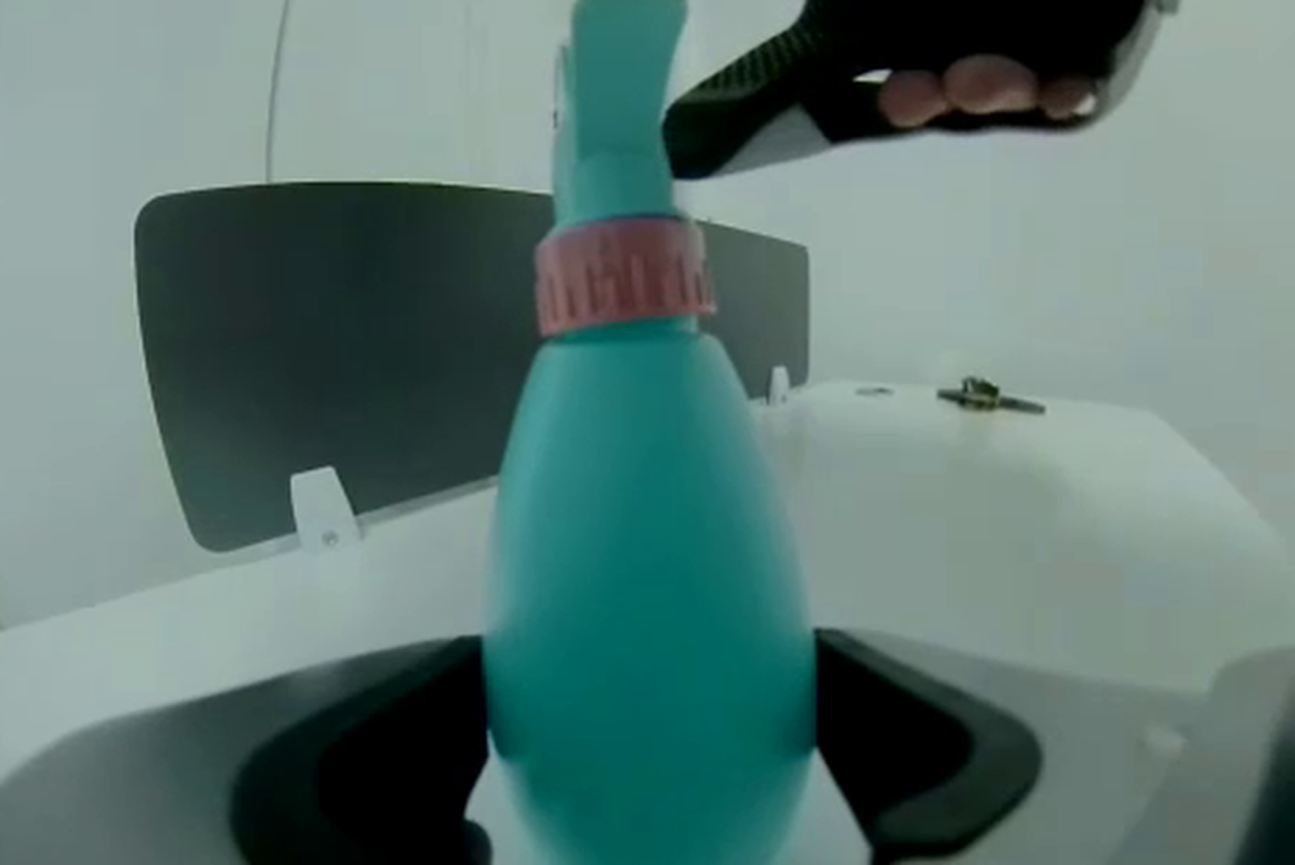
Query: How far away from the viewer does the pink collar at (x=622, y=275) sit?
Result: Roughly 7.0cm from the viewpoint.
